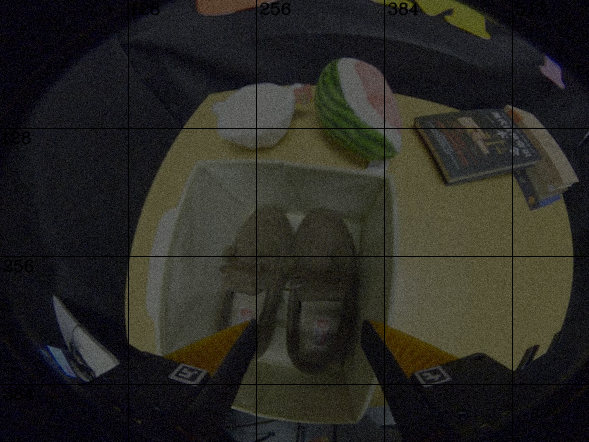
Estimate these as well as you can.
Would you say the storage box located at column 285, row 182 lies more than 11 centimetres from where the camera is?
yes

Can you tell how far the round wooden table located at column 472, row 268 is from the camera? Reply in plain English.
Looking through the camera, the round wooden table located at column 472, row 268 is about 26.7 centimetres away.

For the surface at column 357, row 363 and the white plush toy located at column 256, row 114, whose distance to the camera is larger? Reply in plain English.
Given the surface at column 357, row 363 and the white plush toy located at column 256, row 114, the farther one from the lens is the white plush toy located at column 256, row 114.

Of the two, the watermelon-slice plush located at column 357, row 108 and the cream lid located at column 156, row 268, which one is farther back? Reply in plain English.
Comparing the watermelon-slice plush located at column 357, row 108 with the cream lid located at column 156, row 268, the object at greater depth is the cream lid.

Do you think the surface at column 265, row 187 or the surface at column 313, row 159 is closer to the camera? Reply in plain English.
Weighing the surface at column 265, row 187 against the surface at column 313, row 159 for camera distance, the nearer is the surface at column 265, row 187.

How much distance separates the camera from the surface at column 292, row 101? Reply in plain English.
The surface at column 292, row 101 appears at a camera distance of 35.8 centimetres.

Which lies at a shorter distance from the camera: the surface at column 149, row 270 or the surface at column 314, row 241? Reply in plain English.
Of the surface at column 149, row 270 and the surface at column 314, row 241, the shallower in depth is the surface at column 314, row 241.

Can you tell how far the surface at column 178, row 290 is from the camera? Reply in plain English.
Along the camera's viewing axis, the surface at column 178, row 290 is 17.7 centimetres out.

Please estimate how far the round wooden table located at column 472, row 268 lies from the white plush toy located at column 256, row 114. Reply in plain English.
Taking depth into account, the round wooden table located at column 472, row 268 and the white plush toy located at column 256, row 114 are 48.4 centimetres apart.

